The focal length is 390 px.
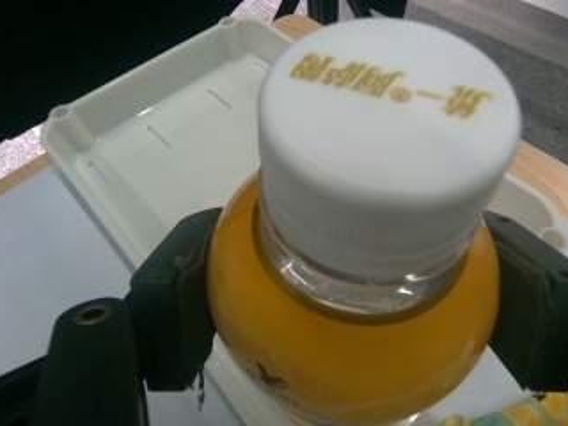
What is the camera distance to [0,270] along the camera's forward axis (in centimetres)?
28.2

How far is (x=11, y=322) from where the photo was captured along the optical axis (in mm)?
261

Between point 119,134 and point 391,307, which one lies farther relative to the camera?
point 119,134

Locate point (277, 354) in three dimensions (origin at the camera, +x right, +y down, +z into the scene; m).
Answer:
(-0.001, 0.025, 0.069)

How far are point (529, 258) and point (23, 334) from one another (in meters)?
0.289

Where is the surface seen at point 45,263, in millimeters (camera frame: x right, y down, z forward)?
(-167, 36, 281)

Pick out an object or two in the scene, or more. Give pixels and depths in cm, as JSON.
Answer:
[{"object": "white cap", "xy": [387, 125], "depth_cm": 4.9}, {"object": "tray", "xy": [165, 125], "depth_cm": 33.8}]

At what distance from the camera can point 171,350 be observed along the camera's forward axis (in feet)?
0.235

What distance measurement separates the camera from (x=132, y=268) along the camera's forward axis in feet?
0.885

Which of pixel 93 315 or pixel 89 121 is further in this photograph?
pixel 89 121

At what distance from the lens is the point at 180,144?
32.6 cm

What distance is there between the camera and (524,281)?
0.237 feet

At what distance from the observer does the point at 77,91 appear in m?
1.072

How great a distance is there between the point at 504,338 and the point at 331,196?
5.9 cm

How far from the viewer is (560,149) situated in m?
1.066

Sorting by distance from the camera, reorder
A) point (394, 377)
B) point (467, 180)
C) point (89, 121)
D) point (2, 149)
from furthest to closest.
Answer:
point (2, 149), point (89, 121), point (394, 377), point (467, 180)

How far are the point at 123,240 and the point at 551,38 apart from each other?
1.637 metres

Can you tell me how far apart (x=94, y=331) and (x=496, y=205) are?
0.256 m
